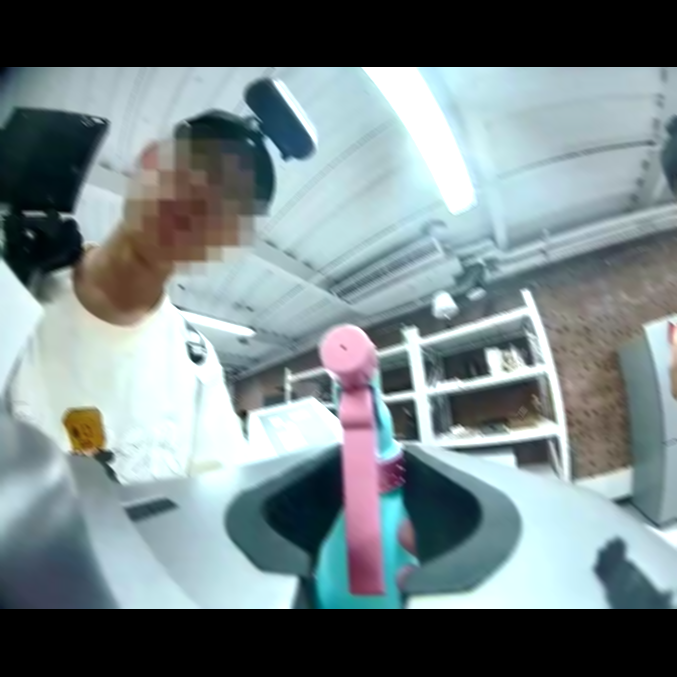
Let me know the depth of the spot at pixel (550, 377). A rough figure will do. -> 0.9 m
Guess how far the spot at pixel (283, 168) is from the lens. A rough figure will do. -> 1.3 m
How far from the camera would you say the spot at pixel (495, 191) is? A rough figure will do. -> 1.1 m
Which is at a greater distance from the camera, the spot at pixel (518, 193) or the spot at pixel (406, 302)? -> The spot at pixel (406, 302)
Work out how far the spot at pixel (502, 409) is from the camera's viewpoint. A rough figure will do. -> 1.6 m
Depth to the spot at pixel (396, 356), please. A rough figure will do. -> 2.1 m
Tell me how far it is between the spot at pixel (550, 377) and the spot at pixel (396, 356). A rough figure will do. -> 1.4 m
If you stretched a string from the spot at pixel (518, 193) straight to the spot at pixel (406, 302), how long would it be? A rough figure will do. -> 1.7 m
